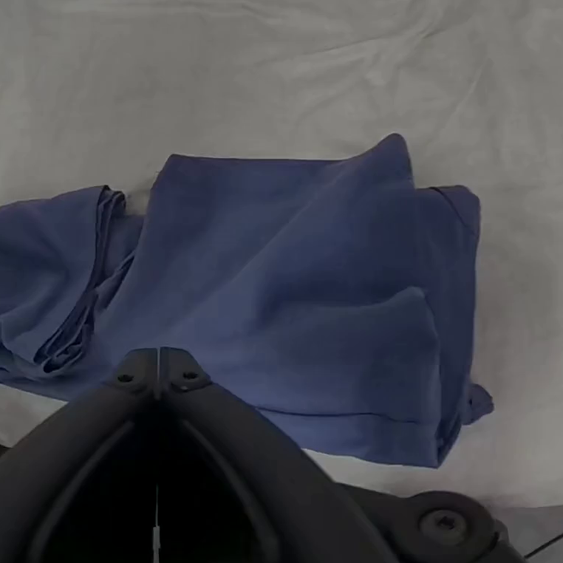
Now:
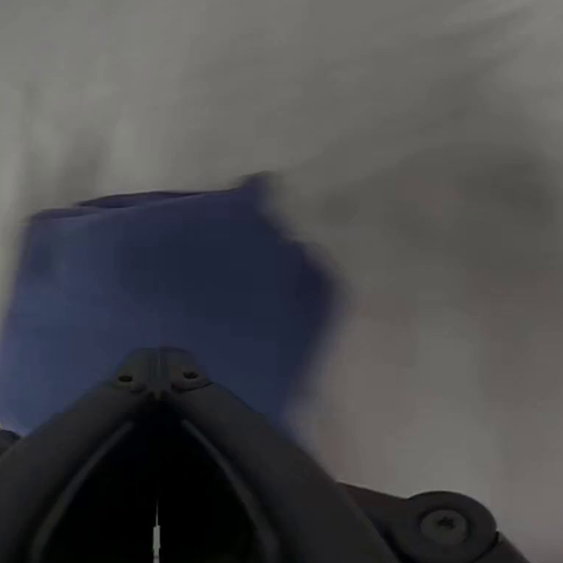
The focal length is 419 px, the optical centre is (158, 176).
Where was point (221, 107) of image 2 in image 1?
[104, 136]
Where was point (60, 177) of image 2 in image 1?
out of view
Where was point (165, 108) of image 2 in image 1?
[64, 133]
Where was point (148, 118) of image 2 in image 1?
[51, 139]
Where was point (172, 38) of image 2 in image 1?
[76, 82]
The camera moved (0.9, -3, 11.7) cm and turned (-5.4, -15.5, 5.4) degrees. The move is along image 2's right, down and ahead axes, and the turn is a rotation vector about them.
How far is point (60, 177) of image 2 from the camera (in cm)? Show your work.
Match in image 1: out of view, so can't triangulate
Estimated depth ≈ 38.9 cm
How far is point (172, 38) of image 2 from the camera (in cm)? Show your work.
Match in image 1: (76, 82)
Lens distortion: small
With the camera's turn undone = (76, 82) rotated by (5.4, 15.5, -5.4) degrees = (179, 44)
Shift in x = 179 − 172 = 7 px, too small to triangulate
Estimated depth ≈ 34.8 cm
